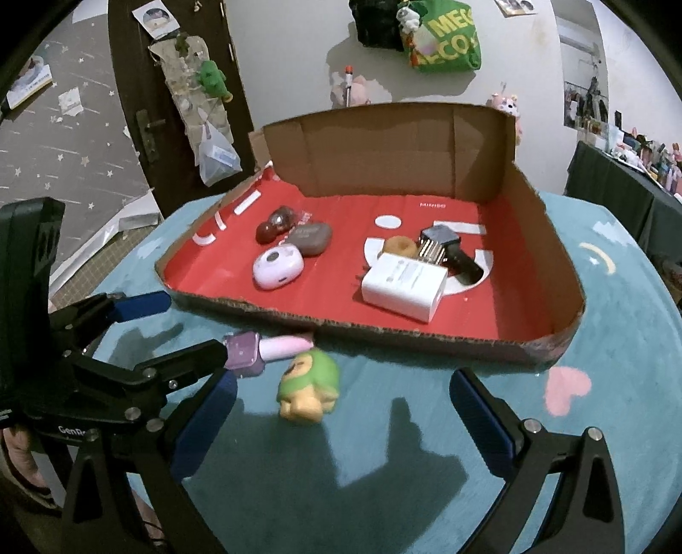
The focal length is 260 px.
<question>Need the closer of the point at 134,371 and the point at 291,150 to the camera.</question>
<answer>point at 134,371</answer>
<question>Need the closer of the point at 219,213 and the point at 151,118 to the camera.</question>
<answer>point at 219,213</answer>
<question>Need the closer of the point at 142,194 and the point at 431,436 to the camera.</question>
<answer>point at 431,436</answer>
<question>How far is the point at 453,280 from where the picture was taken? (in mm) No need to be exact. Just the number.</question>
<answer>218</answer>
